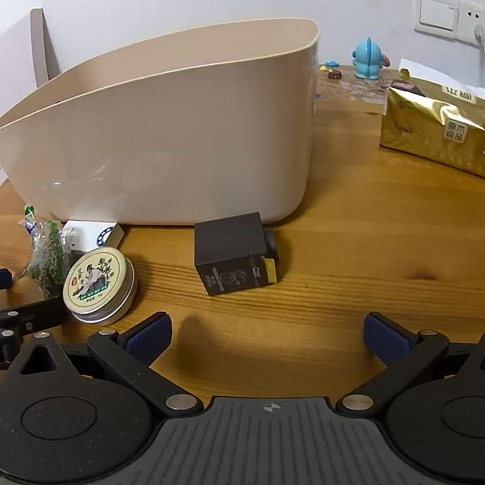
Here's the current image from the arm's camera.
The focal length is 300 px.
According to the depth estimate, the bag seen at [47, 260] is 16.4 cm from the camera.
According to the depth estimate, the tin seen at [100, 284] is 16.4 cm from the camera.
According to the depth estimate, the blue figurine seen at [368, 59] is 38.8 cm from the camera.
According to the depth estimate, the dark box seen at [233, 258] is 15.5 cm from the camera.
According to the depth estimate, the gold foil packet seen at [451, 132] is 21.6 cm from the camera.
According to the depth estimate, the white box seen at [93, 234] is 20.3 cm from the camera.
